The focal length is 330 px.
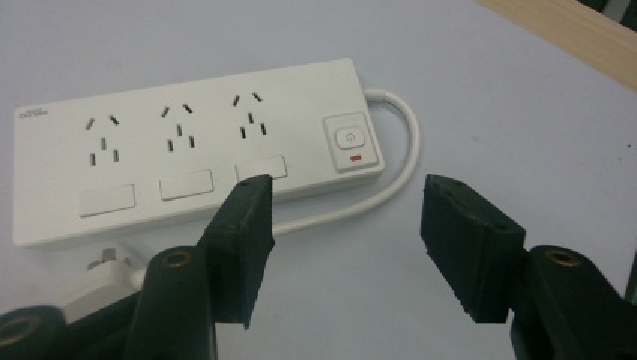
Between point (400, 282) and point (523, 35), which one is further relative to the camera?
point (523, 35)

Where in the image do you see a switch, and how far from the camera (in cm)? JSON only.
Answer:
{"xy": [346, 140], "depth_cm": 20.2}

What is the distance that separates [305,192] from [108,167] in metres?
0.116

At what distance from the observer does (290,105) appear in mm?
209

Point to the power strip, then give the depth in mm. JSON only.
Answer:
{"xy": [187, 141], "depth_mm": 196}

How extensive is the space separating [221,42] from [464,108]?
0.623 feet

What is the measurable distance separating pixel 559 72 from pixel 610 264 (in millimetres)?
150

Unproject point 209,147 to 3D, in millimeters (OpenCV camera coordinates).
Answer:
(-65, -19, 197)

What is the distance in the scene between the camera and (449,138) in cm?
23.7

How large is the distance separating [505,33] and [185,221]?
0.286 meters

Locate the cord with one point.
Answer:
[401,185]

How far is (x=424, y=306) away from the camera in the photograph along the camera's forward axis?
0.206 meters

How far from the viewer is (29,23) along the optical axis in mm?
235

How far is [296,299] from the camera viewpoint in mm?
200

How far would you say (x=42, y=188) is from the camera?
0.182 meters

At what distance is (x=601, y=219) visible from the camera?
23.1 cm

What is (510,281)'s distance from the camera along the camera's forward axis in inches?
2.87

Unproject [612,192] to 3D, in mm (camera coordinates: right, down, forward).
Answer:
(215, 10, 237)

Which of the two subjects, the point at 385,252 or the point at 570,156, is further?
the point at 570,156

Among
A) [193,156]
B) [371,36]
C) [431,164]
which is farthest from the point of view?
[371,36]
